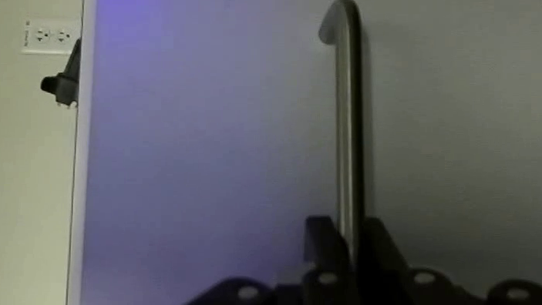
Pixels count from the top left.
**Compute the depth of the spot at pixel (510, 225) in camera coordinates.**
about 17.7 cm

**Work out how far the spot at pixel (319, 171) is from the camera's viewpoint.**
about 17.3 cm

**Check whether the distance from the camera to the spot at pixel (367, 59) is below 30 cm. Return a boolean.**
true

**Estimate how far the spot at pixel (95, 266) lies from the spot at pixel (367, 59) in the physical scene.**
about 10.4 cm

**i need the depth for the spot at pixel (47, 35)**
about 104.4 cm

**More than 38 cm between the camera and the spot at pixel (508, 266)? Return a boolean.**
false

